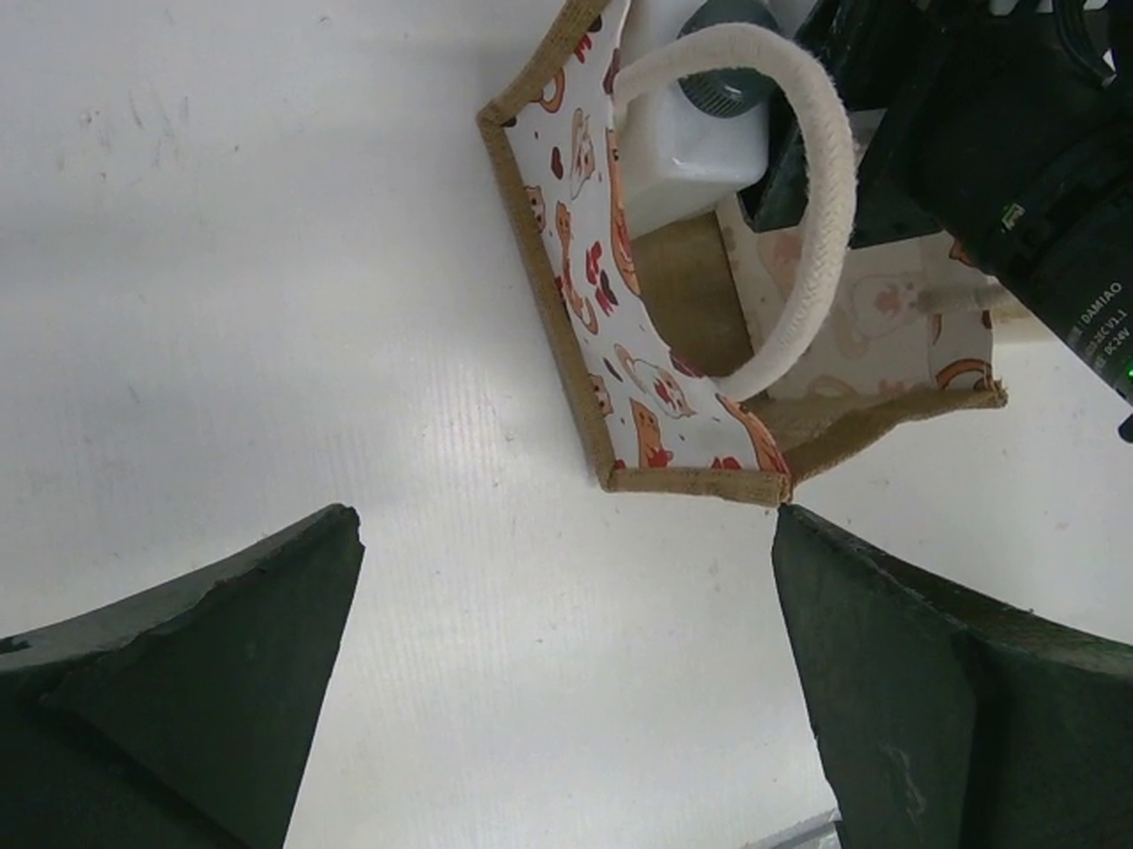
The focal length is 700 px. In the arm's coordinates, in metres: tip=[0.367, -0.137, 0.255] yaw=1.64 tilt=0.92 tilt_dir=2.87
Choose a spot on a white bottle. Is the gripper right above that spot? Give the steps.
White bottle: pixel (685, 158)
Spot straight below the gripper: (394, 452)
Error right in the image ≈ 0.074 m
Error up in the image ≈ 0.109 m
Image right, in the arm's axes = (cos(yaw), sin(yaw)) = (cos(1.64), sin(1.64)) = (-0.069, 0.998)
Image up, in the arm's axes = (-sin(yaw), cos(yaw)) = (-0.998, -0.069)
Move = error right * image right + error up * image up = 0.074 * (-0.069, 0.998) + 0.109 * (-0.998, -0.069) = (-0.114, 0.066) m
Target = tip + move = (0.367, -0.137) + (-0.114, 0.066) = (0.253, -0.071) m
Length of the move = sqrt((-0.114)^2 + 0.066^2) = 0.132 m
Lined up (within 0.02 m)? 0.132 >= 0.02, so no
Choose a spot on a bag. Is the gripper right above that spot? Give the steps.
Bag: pixel (643, 317)
Spot straight below the gripper: (394, 452)
Error right in the image ≈ 0.066 m
Error up in the image ≈ 0.056 m
Image right, in the arm's axes = (cos(yaw), sin(yaw)) = (cos(1.64), sin(1.64)) = (-0.069, 0.998)
Image up, in the arm's axes = (-sin(yaw), cos(yaw)) = (-0.998, -0.069)
Move = error right * image right + error up * image up = 0.066 * (-0.069, 0.998) + 0.056 * (-0.998, -0.069) = (-0.060, 0.062) m
Target = tip + move = (0.367, -0.137) + (-0.060, 0.062) = (0.307, -0.075) m
Length of the move = sqrt((-0.060)^2 + 0.062^2) = 0.086 m
Lined up (within 0.02 m)? 0.086 >= 0.02, so no
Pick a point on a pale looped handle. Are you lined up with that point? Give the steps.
Pale looped handle: pixel (726, 45)
Spot straight below the gripper: (394, 452)
Error right in the image ≈ 0.053 m
Error up in the image ≈ 0.120 m
Image right, in the arm's axes = (cos(yaw), sin(yaw)) = (cos(1.64), sin(1.64)) = (-0.069, 0.998)
Image up, in the arm's axes = (-sin(yaw), cos(yaw)) = (-0.998, -0.069)
Move = error right * image right + error up * image up = 0.053 * (-0.069, 0.998) + 0.120 * (-0.998, -0.069) = (-0.123, 0.045) m
Target = tip + move = (0.367, -0.137) + (-0.123, 0.045) = (0.244, -0.092) m
Length of the move = sqrt((-0.123)^2 + 0.045^2) = 0.131 m
Lined up (within 0.02 m)? 0.131 >= 0.02, so no
